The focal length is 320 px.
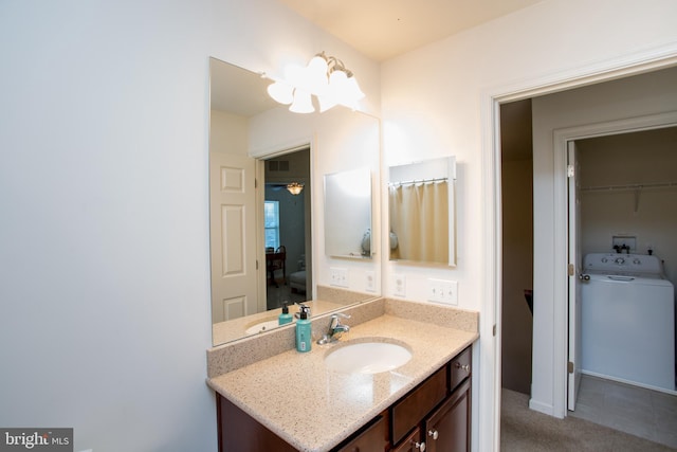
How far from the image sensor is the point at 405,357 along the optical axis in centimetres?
145

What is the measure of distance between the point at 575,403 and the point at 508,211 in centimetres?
275

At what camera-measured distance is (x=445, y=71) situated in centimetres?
167

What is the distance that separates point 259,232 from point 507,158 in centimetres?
431

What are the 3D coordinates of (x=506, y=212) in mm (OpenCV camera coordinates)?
(2477, -203, 4703)

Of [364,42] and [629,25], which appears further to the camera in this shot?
[364,42]

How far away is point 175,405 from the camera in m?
1.04

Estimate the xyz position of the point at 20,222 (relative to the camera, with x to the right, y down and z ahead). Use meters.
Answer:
(-0.80, -0.01, 0.80)

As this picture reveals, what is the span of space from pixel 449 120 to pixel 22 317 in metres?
1.80

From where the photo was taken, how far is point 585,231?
3.56m

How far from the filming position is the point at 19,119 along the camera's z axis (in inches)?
31.5

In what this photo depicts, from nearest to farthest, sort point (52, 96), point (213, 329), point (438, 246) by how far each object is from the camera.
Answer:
1. point (52, 96)
2. point (213, 329)
3. point (438, 246)

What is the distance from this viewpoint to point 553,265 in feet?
7.76

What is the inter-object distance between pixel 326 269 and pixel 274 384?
28.5 inches

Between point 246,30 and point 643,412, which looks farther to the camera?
point 643,412

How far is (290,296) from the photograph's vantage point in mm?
1498

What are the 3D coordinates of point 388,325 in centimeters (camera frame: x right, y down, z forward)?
(27, 54, 172)

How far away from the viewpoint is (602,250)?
345cm

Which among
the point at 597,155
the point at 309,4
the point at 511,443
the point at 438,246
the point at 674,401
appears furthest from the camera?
the point at 597,155

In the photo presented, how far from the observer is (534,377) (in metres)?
2.49

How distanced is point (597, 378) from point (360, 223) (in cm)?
294

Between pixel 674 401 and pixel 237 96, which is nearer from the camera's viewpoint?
pixel 237 96

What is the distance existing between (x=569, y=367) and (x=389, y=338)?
1.81m
